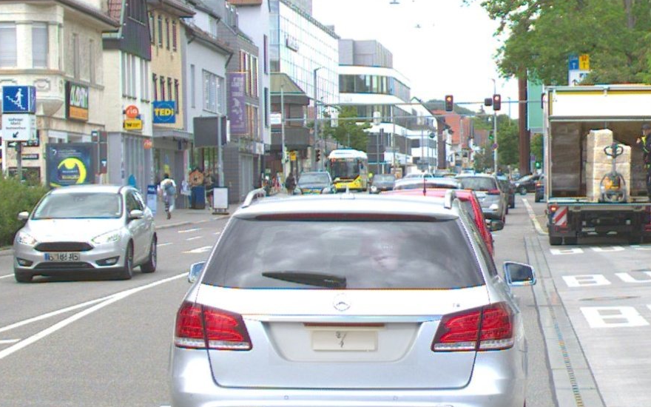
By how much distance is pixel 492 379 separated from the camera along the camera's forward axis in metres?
11.9

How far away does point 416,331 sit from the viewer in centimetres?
1192

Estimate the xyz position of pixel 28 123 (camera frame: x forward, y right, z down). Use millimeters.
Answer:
(68446, -7937, -2126)

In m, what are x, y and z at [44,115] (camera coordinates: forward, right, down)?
(68.47, -7.53, -2.34)

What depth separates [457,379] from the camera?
11843mm

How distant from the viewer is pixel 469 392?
11.9 m

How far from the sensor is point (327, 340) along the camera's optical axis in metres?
11.9

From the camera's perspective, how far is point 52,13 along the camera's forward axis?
7938 centimetres

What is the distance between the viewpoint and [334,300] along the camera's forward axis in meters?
11.9

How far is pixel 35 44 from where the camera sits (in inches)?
3127

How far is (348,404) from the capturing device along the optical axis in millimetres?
11707
